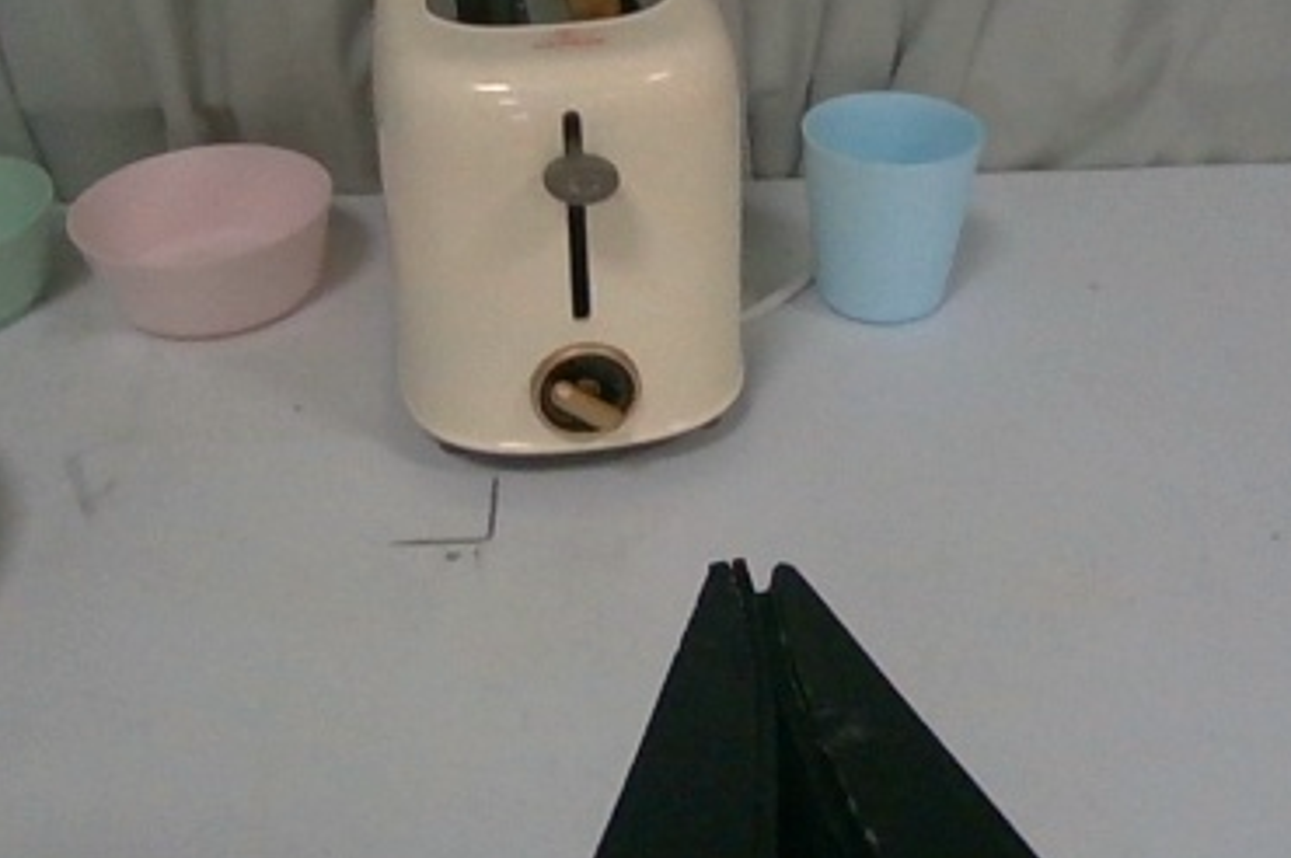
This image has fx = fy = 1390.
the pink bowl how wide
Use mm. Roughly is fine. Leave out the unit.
114
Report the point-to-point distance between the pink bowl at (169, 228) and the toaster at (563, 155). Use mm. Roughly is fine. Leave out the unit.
291
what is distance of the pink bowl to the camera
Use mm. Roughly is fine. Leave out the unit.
673
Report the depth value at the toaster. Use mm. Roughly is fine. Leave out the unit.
457
